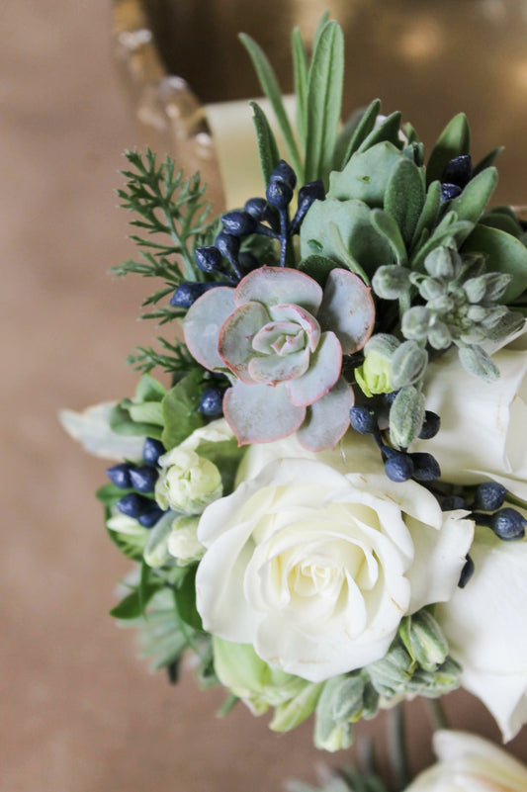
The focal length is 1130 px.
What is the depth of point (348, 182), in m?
0.266
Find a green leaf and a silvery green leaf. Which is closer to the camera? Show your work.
Green leaf: at (323, 100), depth: about 31.2 cm
Silvery green leaf: at (405, 197), depth: about 25.7 cm
Comparison: 25.7 < 31.2
Answer: silvery green leaf
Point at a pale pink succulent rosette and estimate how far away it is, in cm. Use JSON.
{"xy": [283, 350], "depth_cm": 26.3}
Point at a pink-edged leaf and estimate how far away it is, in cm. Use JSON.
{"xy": [279, 288], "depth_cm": 26.5}
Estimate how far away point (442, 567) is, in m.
0.271
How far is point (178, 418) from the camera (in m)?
0.303
